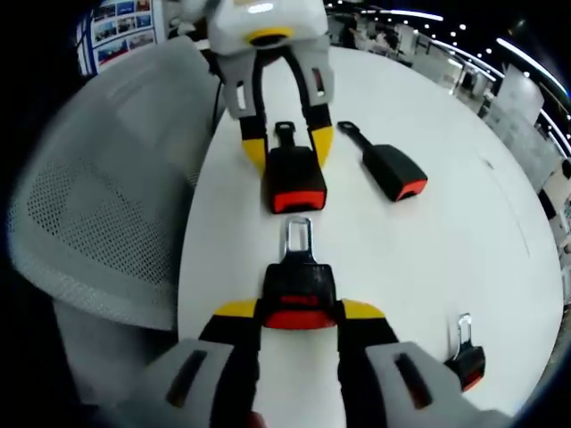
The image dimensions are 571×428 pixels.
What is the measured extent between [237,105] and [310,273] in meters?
0.15

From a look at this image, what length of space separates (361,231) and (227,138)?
21.7 cm

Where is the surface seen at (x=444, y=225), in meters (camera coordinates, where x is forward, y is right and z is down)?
(0.171, 0.183, 0.008)

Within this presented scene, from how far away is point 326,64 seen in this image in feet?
0.38

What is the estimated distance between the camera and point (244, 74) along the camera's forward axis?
0.387 feet

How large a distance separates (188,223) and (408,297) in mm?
221

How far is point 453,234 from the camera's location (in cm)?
16.4

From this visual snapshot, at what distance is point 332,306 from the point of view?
4.44 inches

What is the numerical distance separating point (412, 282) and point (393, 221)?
0.213 ft

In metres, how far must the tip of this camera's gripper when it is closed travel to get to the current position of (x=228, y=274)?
0.06

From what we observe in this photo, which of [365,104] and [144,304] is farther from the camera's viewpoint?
[365,104]

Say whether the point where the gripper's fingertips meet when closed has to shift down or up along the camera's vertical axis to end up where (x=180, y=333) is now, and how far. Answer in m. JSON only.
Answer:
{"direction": "down", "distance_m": 0.036}

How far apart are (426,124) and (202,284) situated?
0.50 m

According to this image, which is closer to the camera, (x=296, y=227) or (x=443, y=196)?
(x=296, y=227)

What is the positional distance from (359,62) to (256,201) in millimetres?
953

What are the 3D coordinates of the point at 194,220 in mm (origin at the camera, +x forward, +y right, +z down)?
(173, -98, 3)

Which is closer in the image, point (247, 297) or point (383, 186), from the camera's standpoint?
point (247, 297)

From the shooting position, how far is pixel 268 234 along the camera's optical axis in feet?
0.55

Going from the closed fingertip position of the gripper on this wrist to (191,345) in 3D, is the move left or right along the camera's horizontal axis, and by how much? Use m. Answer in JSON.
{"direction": "left", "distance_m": 0.043}

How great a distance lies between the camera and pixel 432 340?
0.11m

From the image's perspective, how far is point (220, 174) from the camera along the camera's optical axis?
206mm

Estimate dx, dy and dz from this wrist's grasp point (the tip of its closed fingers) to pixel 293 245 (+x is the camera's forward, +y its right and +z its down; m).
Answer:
(0.035, -0.003, -0.038)

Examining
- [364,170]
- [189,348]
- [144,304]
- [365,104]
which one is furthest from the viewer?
[365,104]

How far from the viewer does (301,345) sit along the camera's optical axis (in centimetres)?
11.7

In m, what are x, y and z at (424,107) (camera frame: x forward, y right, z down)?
(0.376, 0.386, -0.323)

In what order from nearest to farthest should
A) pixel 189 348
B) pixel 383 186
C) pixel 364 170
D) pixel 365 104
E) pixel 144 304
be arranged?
pixel 189 348 < pixel 144 304 < pixel 383 186 < pixel 364 170 < pixel 365 104

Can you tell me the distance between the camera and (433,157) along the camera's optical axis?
23.9cm
